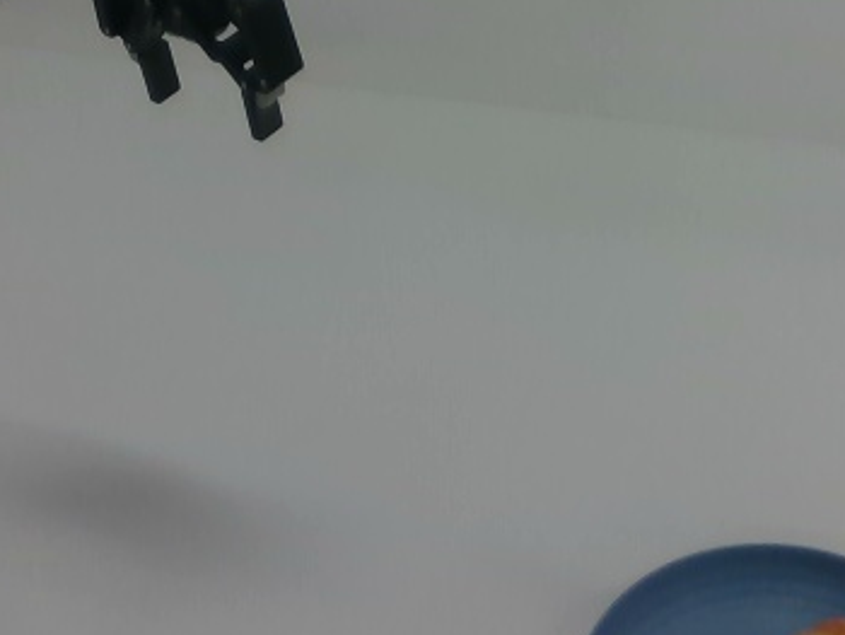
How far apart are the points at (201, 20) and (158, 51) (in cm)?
8.6
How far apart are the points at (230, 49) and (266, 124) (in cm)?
5.2
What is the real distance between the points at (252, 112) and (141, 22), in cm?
8.8
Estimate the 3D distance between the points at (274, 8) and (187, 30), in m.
0.059
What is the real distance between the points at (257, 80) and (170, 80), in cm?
10.6
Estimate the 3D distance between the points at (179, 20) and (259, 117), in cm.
7.5
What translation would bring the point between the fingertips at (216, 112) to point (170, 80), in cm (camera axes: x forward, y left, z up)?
2.2, 3.2, 2.1
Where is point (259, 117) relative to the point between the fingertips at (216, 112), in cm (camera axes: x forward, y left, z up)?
-4.2, -3.1, -0.4
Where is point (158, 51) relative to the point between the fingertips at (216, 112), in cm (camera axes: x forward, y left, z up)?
0.7, 3.7, 3.8
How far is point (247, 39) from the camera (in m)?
0.828
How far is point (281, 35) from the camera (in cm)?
83.6
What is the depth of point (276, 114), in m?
0.878
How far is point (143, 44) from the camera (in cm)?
91.0
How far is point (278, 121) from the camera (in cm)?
87.8
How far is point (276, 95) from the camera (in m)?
0.870
